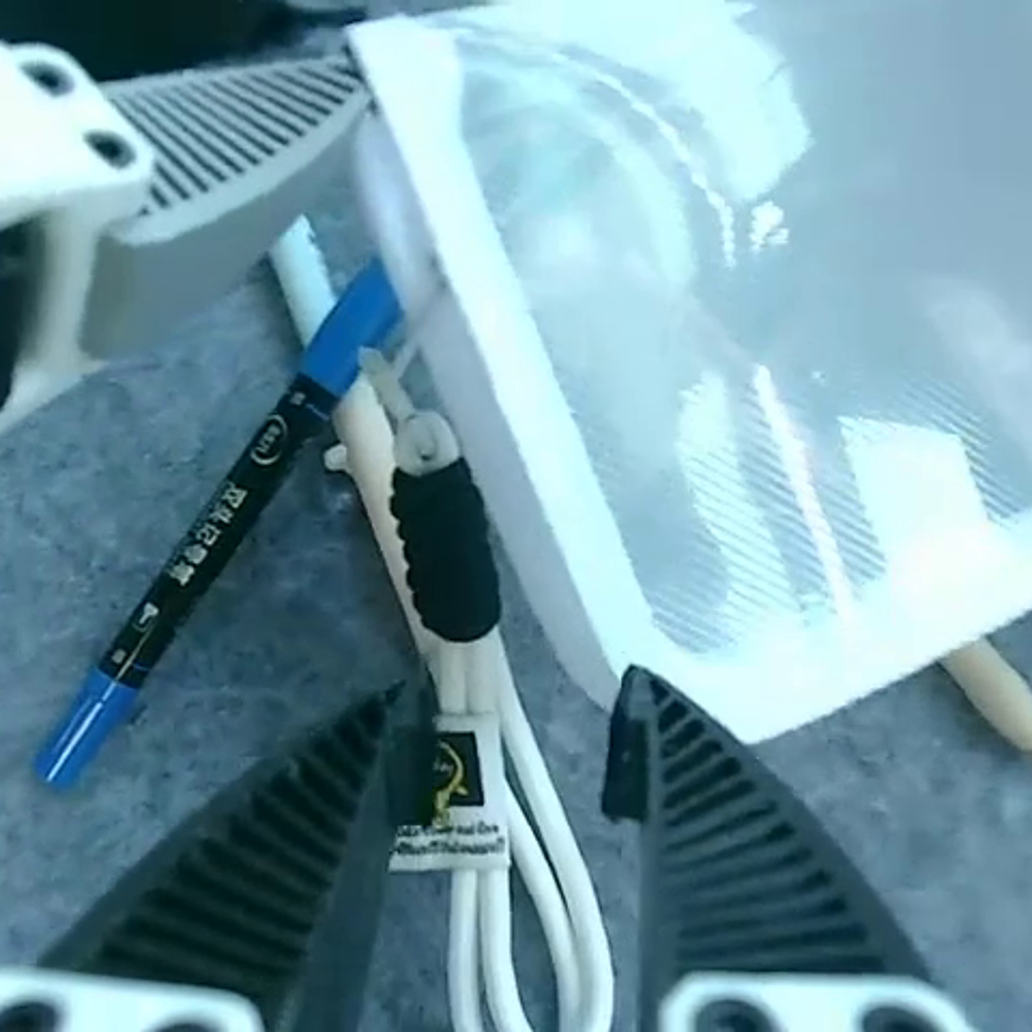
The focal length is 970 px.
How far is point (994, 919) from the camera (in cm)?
19.3
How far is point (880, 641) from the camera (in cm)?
16.3
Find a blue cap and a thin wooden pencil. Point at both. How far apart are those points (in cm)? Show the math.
Blue cap: pixel (87, 729), depth ~ 19.9 cm
Thin wooden pencil: pixel (998, 697), depth ~ 20.0 cm
Offset in the image plane ~ 18.7 cm
Depth offset = 20.0 - 19.9 = 0.1 cm
Distance = sqrt(offset in the image plane**2 + depth offset**2) = sqrt(18.7**2 + 0.1**2) = 18.7 cm
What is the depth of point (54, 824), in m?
0.200
